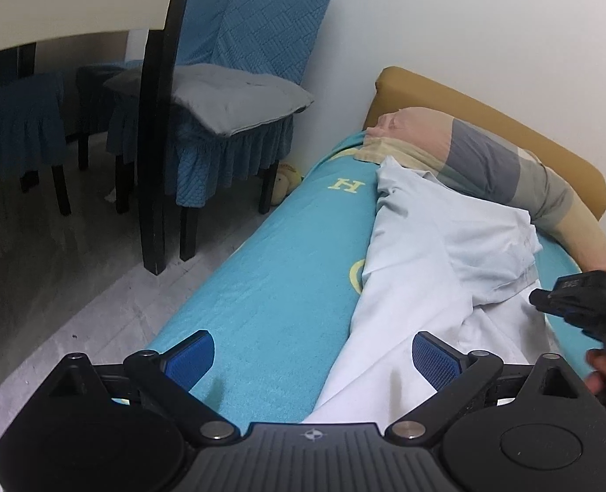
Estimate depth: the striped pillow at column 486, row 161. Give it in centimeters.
54.3 centimeters
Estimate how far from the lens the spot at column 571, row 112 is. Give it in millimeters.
704 millimeters
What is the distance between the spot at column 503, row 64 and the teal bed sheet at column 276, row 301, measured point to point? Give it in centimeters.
99.5 centimeters
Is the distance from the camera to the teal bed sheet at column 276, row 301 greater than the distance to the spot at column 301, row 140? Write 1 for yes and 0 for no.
0
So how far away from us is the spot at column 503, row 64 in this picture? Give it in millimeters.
744 millimeters
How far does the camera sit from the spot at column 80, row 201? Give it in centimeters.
89.9 centimeters
